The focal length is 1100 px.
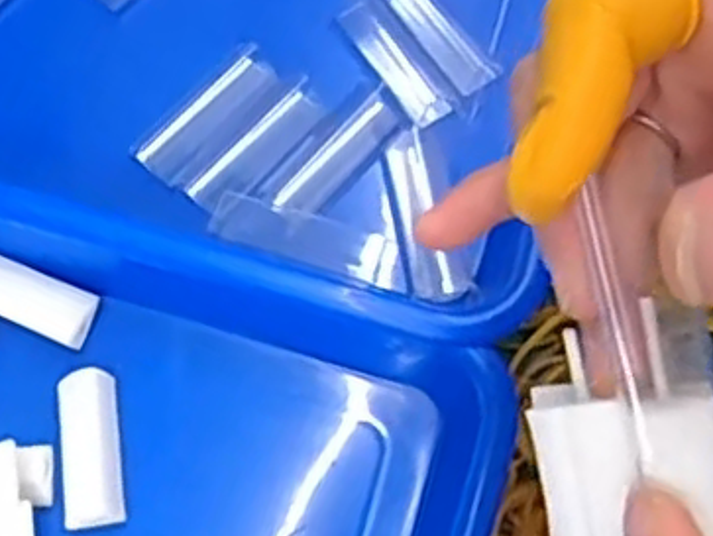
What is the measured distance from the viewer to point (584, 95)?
20.3cm

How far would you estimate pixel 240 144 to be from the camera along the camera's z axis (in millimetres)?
370

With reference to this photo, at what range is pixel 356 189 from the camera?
369mm

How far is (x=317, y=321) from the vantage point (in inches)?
13.27

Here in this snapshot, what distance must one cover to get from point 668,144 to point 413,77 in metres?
0.152

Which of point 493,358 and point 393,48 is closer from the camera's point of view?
point 493,358

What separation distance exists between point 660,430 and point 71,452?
193 millimetres

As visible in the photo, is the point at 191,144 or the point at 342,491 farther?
the point at 191,144

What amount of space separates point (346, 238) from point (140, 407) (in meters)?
0.086

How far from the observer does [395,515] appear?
33.7cm

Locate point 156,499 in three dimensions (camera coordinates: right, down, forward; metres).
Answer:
(-0.062, 0.072, 0.342)

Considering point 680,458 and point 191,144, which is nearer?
point 680,458

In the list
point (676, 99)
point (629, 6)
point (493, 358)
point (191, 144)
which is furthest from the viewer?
point (191, 144)

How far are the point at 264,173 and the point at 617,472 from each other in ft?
0.619

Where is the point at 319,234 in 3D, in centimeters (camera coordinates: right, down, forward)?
(-1.2, -1.1, 36.3)

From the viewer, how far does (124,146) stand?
0.371m

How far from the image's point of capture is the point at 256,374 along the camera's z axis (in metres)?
0.354

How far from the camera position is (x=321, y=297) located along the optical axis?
33.3 centimetres

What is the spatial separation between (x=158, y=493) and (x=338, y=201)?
0.110 metres

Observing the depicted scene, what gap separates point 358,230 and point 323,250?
0.53 inches

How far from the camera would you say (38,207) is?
33.9 cm

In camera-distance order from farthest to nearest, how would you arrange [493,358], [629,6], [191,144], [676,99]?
[191,144]
[493,358]
[676,99]
[629,6]

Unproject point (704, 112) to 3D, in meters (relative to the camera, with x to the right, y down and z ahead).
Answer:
(0.073, -0.033, 0.235)
